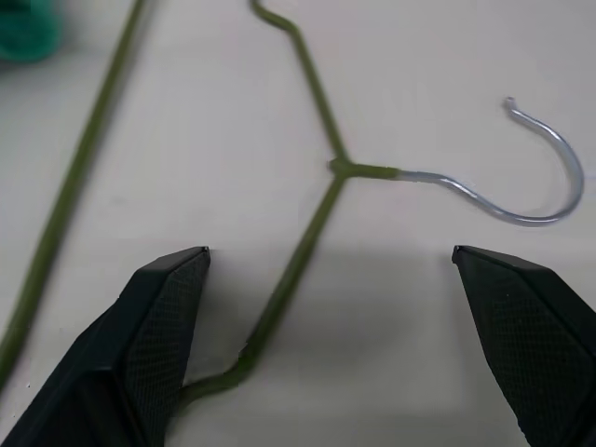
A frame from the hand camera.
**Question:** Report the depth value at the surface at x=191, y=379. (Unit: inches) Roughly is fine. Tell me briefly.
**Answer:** The range from the camera to the surface at x=191, y=379 is 4 in.

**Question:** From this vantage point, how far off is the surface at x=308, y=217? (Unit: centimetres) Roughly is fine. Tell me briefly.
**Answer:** From the viewpoint of this photo, the surface at x=308, y=217 is 11 cm away.

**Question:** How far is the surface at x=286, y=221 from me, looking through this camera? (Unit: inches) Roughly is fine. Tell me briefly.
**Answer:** Seen from the camera, the surface at x=286, y=221 lies at a depth of 4 in.

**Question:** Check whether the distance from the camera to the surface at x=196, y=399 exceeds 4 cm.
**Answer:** Yes.

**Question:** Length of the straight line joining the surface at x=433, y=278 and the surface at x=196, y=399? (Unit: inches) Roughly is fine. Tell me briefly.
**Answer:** The distance of the surface at x=433, y=278 from the surface at x=196, y=399 is about 3 in.

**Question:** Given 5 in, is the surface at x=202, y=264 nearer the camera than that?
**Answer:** Yes.

